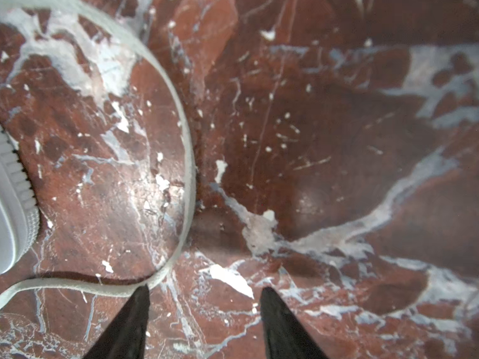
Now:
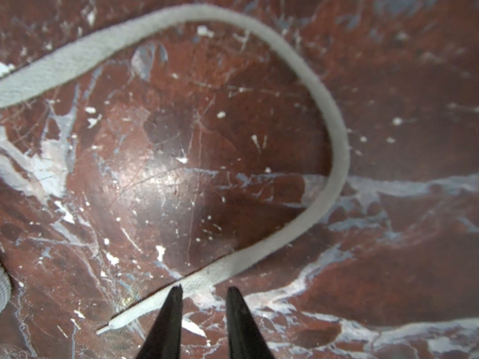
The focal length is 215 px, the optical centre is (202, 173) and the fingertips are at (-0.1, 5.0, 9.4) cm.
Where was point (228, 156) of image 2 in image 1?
[324, 26]
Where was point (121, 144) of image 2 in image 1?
[202, 18]
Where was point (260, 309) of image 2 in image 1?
[328, 253]
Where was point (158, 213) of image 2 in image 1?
[228, 112]
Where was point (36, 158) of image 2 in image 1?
[104, 44]
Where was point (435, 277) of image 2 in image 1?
out of view
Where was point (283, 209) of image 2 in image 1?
[379, 98]
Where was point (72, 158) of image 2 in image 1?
[144, 42]
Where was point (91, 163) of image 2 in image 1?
[163, 46]
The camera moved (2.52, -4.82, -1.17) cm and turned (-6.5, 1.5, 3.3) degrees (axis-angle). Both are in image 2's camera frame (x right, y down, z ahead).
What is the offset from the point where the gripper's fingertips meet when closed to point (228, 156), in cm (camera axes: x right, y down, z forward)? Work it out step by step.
Match in image 1: (324, 26)
Lens distortion: small
With the camera's turn undone = (324, 26) rotated by (6.5, -1.5, -3.3) degrees = (317, -18)
Disparity in y = -18 - 156 = -174 px
Pixels from centre = -18 - 173 = -191 px
Depth = (focal length * move down - pixels from centre * move ahead) / disparity = (215 * (-4.82) - (-191) * (-1.17)) / (-174) = (-1036.3 - 223.47) / (-174) = -1259.77 / (-174) = 7.2 cm
Right of the camera = (x - centre x) * depth / focal length = (228 - 202) * 7.2 / 215 = 0.9 cm
Down from the camera = (y - centre y) * depth / focal length = (156 - 173) * 7.2 / 215 = -0.6 cm
Offset = (right, down, depth) - fingertips = (0.9, -0.6, 7.2) - (-0.1, 5.0, 9.4) = (1.0, -5.6, -2.2) cm
Between the fingers? no
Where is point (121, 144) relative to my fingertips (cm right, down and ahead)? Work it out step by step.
Match in image 1: (202, 18)
Lens distortion: small
With the camera's turn undone = (202, 18) rotated by (6.5, -1.5, -3.3) degrees = (186, -22)
Disparity in y = -22 - 144 = -166 px
Pixels from centre = -22 - 173 = -195 px
Depth = (focal length * move down - pixels from centre * move ahead) / disparity = (215 * (-4.82) - (-195) * (-1.17)) / (-166) = (-1036.3 - 228.15) / (-166) = -1264.45 / (-166) = 7.6 cm
Right of the camera = (x - centre x) * depth / focal length = (121 - 202) * 7.6 / 215 = -2.9 cm
Down from the camera = (y - centre y) * depth / focal length = (144 - 173) * 7.6 / 215 = -1.0 cm
Offset = (right, down, depth) - fingertips = (-2.9, -1.0, 7.6) - (-0.1, 5.0, 9.4) = (-2.8, -6.0, -1.8) cm
Between the fingers? no
